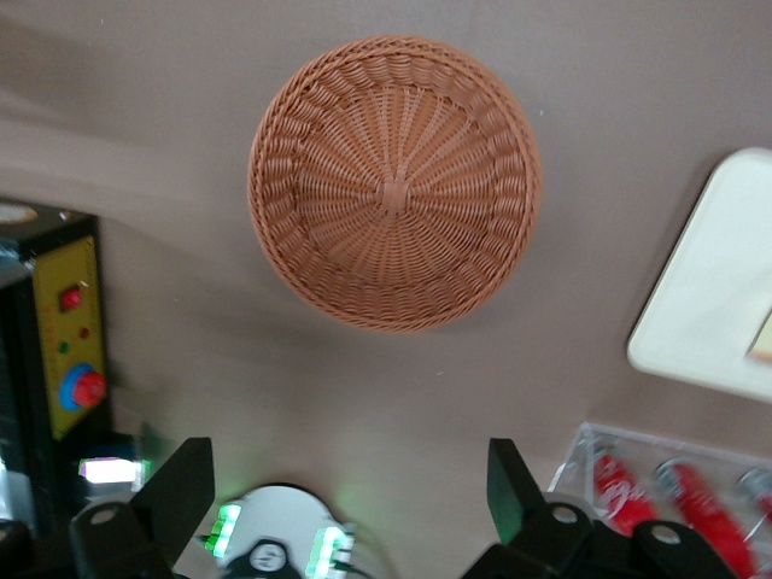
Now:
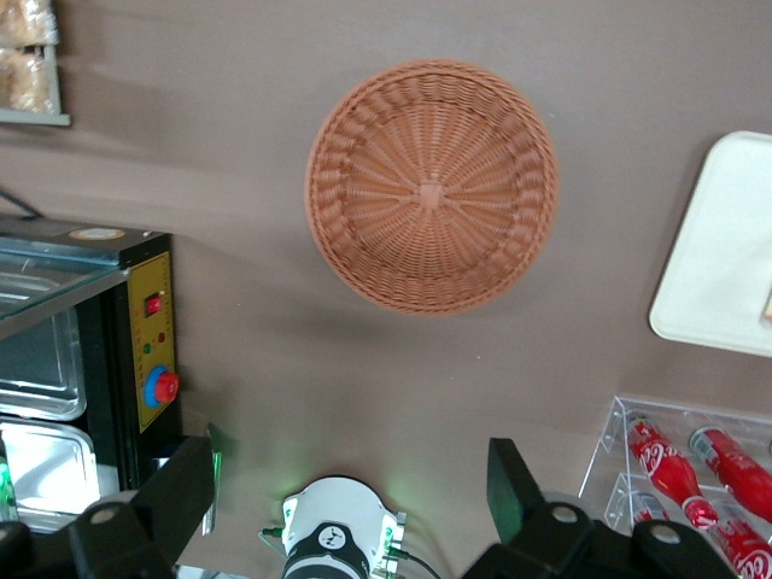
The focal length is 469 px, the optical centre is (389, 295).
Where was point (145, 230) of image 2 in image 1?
[64, 210]
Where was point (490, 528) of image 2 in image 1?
[443, 544]
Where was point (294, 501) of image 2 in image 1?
[236, 508]
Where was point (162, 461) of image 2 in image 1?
[87, 464]
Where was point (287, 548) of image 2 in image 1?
[223, 563]
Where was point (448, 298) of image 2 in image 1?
[407, 313]
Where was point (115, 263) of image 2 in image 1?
[14, 255]
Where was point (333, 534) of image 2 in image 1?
[270, 554]
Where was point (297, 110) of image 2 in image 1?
[244, 82]
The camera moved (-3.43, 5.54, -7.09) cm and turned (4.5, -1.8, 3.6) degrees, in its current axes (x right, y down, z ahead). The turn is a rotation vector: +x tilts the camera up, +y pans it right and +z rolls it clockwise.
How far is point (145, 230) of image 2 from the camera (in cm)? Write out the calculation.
Same point in image 1: (64, 210)
Lens distortion: small
Without the rotation = (64, 210) rotated by (-4.5, 1.8, -3.6) degrees = (85, 268)
Parallax in x = 85 - 145 = -60 px
Pixels from centre = 85 - 389 = -304 px
Depth = (focal length · move right - pixels from centre · move ahead) / parallax = (469 · (-3.43) - (-304) · (-7.09)) / (-60) = (-1608.67 - 2155.36) / (-60) = -3764.03 / (-60) = 62.7 cm
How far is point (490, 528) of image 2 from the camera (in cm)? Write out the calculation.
Same point in image 1: (443, 544)
Lens distortion: small
Without the rotation = (443, 544) rotated by (-4.5, 1.8, -3.6) degrees = (478, 590)
Parallax in y = 590 - 528 = 62 px
Pixels from centre = 590 - 295 = 295 px
Depth = (focal length · move down - pixels from centre · move ahead) / parallax = (469 · 5.54 - 295 · (-7.09)) / 62 = (2598.26 - (-2091.55)) / 62 = 4689.81 / 62 = 75.6 cm
